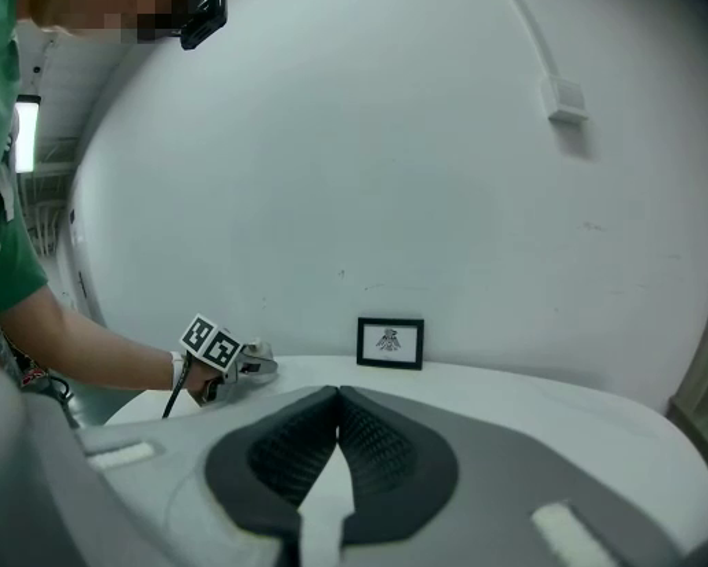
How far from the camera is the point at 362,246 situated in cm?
44.8

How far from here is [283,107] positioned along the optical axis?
39.8 centimetres

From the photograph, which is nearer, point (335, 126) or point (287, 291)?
point (335, 126)

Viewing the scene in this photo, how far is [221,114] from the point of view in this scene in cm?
43.2

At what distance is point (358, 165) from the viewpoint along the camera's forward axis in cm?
40.4

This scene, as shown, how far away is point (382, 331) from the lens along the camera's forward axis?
0.468 metres

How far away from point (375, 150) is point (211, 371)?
0.535 meters

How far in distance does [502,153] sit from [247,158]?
590 mm

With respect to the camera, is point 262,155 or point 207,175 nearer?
point 262,155

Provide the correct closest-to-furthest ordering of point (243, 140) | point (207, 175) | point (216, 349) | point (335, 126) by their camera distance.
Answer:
point (216, 349)
point (335, 126)
point (243, 140)
point (207, 175)

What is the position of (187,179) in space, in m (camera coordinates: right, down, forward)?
(-0.539, -0.345, 0.517)

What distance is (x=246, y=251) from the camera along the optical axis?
0.528 meters

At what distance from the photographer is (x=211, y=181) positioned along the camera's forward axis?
496 millimetres

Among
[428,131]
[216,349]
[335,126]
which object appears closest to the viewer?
[216,349]

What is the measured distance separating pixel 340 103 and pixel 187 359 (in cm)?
59.4

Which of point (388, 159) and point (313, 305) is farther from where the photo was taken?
point (313, 305)

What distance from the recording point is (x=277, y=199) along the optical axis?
1.530ft

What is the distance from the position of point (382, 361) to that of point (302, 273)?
28.4 centimetres

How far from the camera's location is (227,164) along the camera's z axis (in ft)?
1.543

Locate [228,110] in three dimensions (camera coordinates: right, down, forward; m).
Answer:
(-0.347, -0.493, 0.424)

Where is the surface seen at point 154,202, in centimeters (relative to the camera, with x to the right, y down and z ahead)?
(-79.0, -32.8, 58.8)

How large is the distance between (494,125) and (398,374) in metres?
0.560

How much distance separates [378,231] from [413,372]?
1.045 ft
